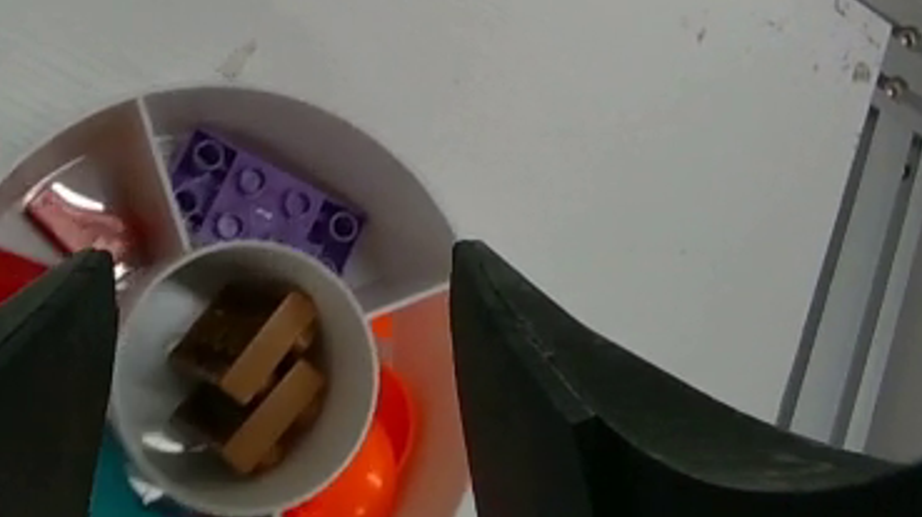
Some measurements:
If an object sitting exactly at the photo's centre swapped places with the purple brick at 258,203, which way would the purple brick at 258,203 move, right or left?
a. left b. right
b. right

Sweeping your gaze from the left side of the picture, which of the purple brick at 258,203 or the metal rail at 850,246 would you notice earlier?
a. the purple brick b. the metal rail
a. the purple brick

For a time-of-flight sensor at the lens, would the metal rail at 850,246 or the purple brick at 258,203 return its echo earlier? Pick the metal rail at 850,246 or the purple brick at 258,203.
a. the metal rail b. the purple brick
b. the purple brick

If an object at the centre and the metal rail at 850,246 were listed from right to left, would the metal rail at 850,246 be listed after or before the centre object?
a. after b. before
b. before

